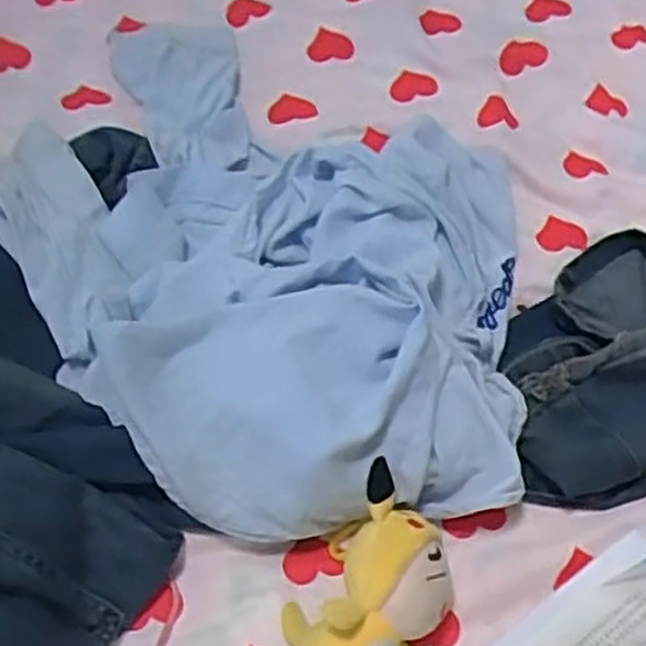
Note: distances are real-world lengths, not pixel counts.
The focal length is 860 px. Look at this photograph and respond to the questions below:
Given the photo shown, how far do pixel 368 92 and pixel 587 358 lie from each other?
303 mm

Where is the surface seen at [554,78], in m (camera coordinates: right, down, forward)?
(0.190, -0.200, 0.711)

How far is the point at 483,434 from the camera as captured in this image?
0.50 meters

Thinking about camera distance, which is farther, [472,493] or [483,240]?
[483,240]

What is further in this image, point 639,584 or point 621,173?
point 621,173

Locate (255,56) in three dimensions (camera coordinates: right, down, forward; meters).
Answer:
(-0.056, -0.221, 0.728)

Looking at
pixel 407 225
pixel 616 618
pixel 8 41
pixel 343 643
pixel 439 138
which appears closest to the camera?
pixel 343 643

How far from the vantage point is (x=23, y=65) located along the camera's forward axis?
72.8 cm

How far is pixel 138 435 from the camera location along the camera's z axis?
49.2 cm

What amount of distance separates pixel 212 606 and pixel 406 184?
0.30 metres

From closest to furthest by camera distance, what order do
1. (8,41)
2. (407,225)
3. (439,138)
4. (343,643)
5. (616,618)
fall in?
(343,643) < (616,618) < (407,225) < (439,138) < (8,41)

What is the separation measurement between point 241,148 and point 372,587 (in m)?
0.36

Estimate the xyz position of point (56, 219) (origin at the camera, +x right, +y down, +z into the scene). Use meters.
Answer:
(-0.180, -0.070, 0.590)

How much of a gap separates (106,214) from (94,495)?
0.20 metres

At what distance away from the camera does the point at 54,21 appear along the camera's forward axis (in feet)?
2.44

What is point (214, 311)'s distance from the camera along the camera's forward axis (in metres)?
0.51

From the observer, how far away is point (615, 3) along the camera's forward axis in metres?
0.74

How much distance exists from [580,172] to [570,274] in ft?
0.36

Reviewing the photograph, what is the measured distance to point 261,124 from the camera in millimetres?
680

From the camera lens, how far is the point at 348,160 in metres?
0.59

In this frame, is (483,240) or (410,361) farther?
(483,240)

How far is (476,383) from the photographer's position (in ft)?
1.69

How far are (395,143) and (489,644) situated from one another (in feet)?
1.14
